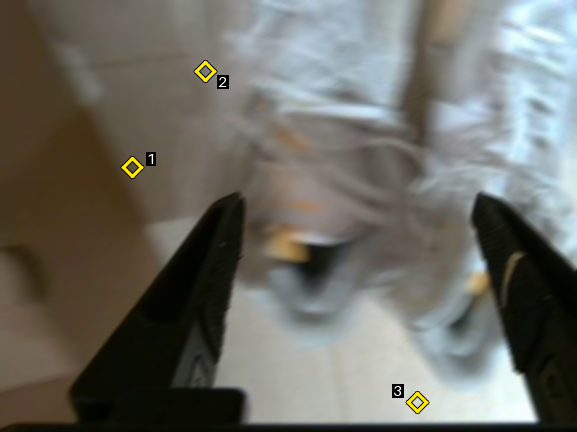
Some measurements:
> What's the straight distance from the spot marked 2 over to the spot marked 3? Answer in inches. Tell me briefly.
14.5 inches
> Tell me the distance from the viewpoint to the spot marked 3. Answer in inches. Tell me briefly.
About 15.3 inches from the camera.
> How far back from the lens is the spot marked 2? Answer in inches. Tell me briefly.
About 10.5 inches from the camera.
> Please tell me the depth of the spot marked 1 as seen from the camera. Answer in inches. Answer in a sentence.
Its depth is about 11.6 inches.
